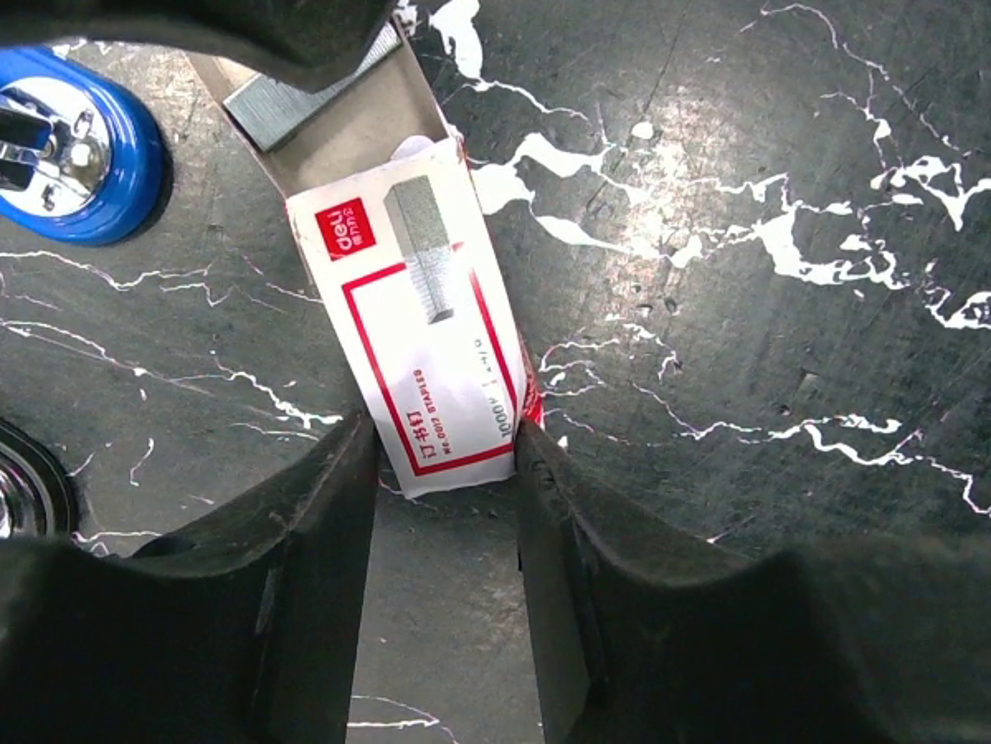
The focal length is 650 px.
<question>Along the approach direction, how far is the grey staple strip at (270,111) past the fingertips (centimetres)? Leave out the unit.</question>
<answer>4.3</answer>
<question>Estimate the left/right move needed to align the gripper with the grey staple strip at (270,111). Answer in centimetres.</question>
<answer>left 3.6</answer>
